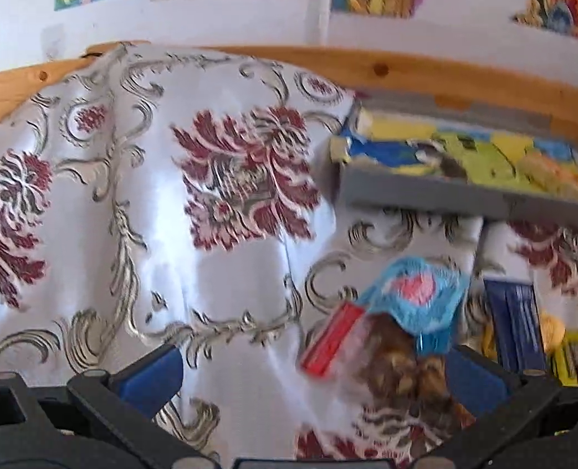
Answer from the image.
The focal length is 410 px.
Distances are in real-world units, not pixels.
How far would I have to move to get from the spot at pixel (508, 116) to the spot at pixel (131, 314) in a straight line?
0.559 m
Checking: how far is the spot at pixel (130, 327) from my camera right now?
0.224 m
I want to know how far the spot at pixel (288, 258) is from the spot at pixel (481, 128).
0.393 m
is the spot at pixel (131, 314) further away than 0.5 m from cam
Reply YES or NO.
NO
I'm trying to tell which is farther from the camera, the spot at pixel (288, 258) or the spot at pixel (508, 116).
the spot at pixel (508, 116)
